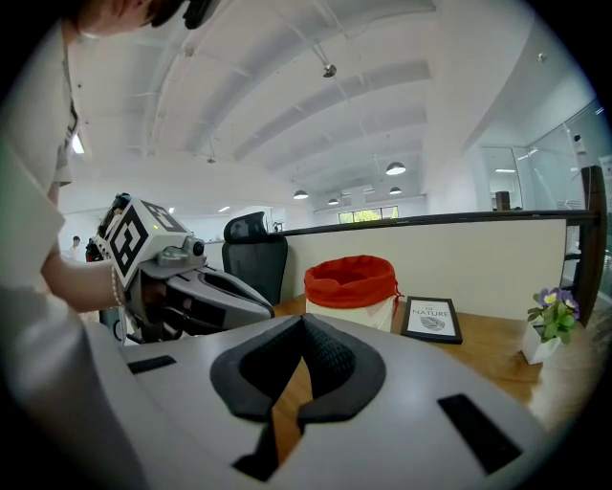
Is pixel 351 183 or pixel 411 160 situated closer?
pixel 411 160

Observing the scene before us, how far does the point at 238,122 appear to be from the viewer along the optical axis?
2635 mm

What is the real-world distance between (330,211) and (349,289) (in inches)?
246.02

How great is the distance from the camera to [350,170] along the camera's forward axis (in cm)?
513.2

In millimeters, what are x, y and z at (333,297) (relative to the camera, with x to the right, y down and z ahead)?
(47, 86, 215)

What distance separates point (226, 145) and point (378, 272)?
472.4cm

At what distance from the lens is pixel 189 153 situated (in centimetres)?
307.1

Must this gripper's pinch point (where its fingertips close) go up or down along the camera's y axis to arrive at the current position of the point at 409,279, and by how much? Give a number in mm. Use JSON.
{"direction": "down", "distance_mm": 100}

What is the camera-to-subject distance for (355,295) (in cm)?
20.4

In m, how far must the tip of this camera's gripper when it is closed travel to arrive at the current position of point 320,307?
0.149

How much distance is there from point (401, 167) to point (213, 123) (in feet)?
15.494

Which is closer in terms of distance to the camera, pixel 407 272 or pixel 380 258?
pixel 380 258

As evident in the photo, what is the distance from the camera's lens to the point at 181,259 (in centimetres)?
12.7

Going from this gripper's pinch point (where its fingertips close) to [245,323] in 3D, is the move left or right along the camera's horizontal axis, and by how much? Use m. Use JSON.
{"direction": "left", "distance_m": 0.048}

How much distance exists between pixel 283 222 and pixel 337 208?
239.5 centimetres

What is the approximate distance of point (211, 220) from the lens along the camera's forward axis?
4.894 m

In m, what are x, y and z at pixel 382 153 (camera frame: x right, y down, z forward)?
(2.684, -3.022, 4.101)

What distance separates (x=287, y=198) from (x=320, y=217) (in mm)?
1674

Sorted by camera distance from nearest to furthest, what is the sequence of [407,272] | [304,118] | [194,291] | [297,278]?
1. [194,291]
2. [407,272]
3. [297,278]
4. [304,118]

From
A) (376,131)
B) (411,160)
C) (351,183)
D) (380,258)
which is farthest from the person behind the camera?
(351,183)

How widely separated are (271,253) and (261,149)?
14.432 feet

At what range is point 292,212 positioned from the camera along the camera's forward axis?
19.620 ft

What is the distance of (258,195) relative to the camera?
203.03 inches

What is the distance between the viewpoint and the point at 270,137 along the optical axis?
339.2 cm

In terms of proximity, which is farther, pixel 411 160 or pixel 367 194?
pixel 367 194

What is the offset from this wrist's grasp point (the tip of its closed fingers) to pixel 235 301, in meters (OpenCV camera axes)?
(-0.057, 0.004, 0.017)

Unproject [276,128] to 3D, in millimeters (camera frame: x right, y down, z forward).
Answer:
(-684, -2949, 3147)
